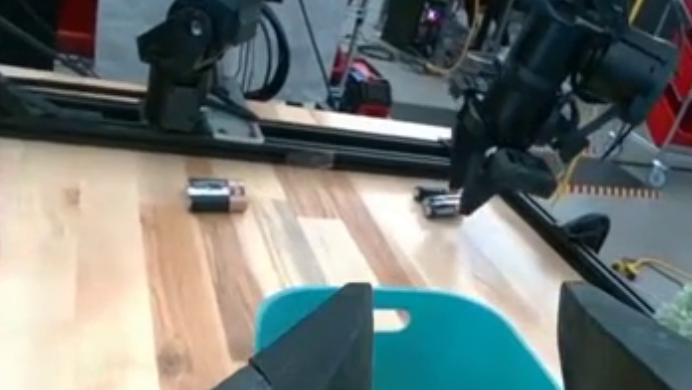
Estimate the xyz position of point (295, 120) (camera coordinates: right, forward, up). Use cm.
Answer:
(-5.6, 75.5, 8.6)

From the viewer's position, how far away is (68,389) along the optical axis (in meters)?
0.35

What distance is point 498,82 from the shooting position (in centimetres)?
57.2

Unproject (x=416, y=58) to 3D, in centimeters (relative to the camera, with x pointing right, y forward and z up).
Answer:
(53.2, 475.4, 100.4)

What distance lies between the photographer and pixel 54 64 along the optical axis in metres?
0.95

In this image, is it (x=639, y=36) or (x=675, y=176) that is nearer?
(x=639, y=36)

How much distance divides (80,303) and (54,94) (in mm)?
301

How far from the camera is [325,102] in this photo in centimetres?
255.2

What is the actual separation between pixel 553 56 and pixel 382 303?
29.8cm

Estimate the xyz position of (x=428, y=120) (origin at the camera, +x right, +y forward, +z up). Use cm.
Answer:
(46.0, 351.6, 40.7)

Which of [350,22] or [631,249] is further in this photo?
[631,249]

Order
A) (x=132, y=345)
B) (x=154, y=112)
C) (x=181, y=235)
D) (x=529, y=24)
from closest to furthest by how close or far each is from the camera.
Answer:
1. (x=132, y=345)
2. (x=181, y=235)
3. (x=529, y=24)
4. (x=154, y=112)

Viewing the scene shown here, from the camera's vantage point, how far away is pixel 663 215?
331.2cm

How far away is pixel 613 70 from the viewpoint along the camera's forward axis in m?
0.53

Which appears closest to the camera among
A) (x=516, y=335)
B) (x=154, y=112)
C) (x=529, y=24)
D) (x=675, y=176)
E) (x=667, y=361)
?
(x=667, y=361)

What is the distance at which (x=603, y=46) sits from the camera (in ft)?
1.74

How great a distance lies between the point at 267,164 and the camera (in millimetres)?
664

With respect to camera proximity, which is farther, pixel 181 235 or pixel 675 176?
pixel 675 176

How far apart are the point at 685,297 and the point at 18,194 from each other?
1.577 ft

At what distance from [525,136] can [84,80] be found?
45.7 centimetres

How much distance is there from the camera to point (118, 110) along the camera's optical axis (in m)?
0.64

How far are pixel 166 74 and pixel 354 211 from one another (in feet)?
0.70

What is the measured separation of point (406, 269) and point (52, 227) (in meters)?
0.27
